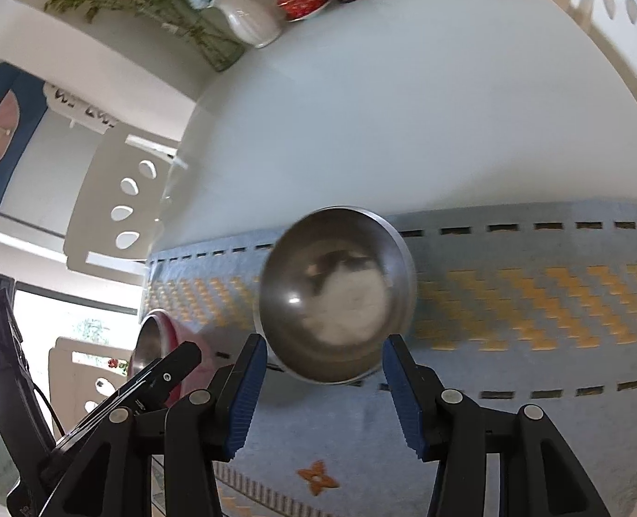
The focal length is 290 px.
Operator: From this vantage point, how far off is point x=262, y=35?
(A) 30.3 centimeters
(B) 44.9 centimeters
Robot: (B)
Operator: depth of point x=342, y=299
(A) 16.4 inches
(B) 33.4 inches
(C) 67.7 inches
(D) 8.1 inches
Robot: (D)
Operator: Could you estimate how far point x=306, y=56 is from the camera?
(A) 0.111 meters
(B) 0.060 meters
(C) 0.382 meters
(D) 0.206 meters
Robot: (C)
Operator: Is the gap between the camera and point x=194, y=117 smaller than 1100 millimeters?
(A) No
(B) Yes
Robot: (B)
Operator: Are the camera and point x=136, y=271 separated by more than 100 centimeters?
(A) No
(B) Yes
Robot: (A)
